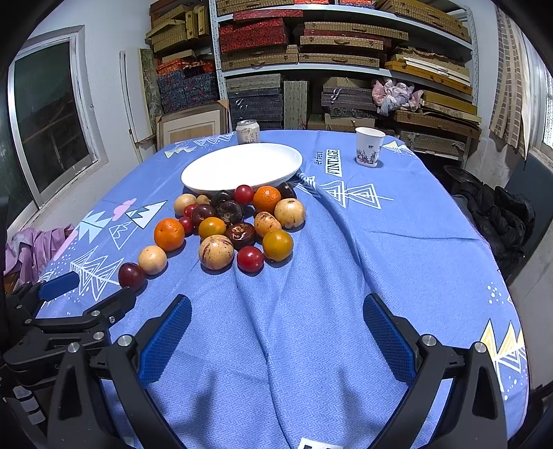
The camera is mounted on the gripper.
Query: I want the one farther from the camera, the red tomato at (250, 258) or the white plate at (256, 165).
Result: the white plate
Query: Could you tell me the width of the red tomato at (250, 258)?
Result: 3 centimeters
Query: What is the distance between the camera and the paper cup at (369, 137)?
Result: 40 centimeters
